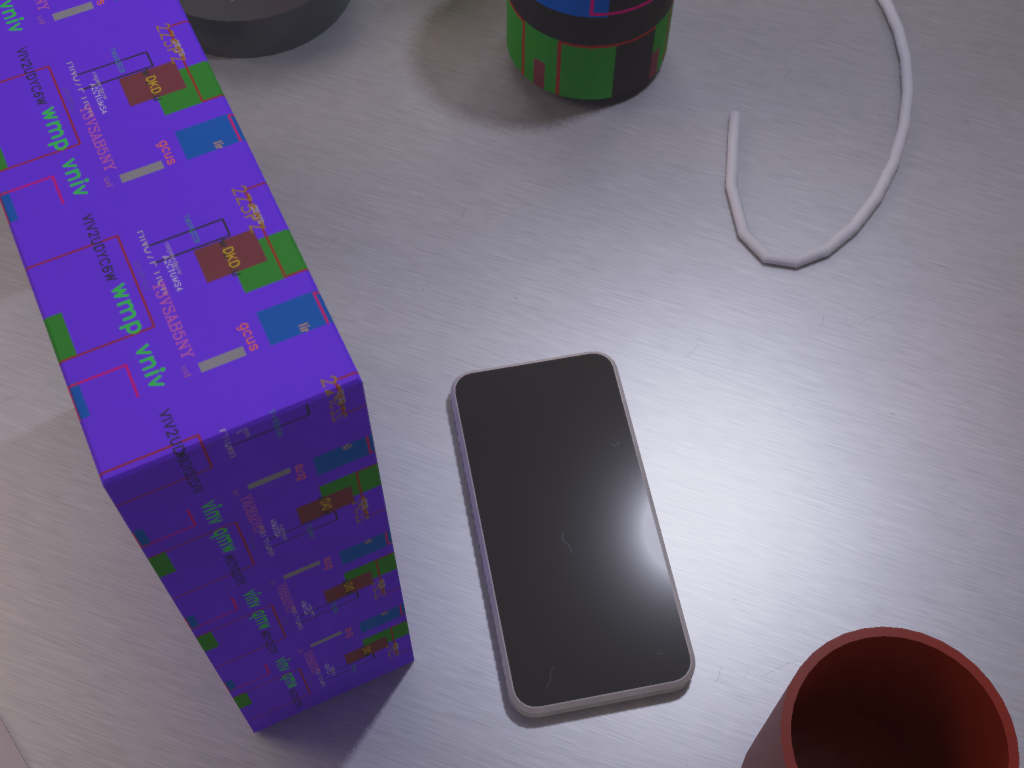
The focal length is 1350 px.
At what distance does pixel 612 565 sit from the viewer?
1.637ft

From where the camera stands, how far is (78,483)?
1.716 ft

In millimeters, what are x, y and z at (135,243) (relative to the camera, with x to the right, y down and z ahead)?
(-91, -34, 326)

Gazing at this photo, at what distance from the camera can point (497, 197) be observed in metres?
0.592

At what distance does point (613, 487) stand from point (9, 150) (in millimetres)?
260

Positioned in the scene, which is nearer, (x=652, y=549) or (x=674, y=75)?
(x=652, y=549)

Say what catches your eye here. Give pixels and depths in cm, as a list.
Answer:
- phone [569, 536]: 50.5 cm

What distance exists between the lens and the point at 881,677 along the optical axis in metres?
0.440

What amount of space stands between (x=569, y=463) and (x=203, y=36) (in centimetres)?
27.1

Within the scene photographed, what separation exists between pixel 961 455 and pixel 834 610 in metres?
0.086

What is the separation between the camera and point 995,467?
529 millimetres

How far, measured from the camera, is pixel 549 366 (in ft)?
1.773

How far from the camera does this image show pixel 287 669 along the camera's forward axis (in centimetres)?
43.9

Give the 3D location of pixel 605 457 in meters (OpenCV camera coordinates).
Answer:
(0.036, 0.028, 0.521)

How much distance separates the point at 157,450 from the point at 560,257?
30.2cm

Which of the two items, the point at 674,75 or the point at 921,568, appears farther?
the point at 674,75

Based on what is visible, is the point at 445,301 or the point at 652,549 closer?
the point at 652,549

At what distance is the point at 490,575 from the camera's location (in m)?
0.497
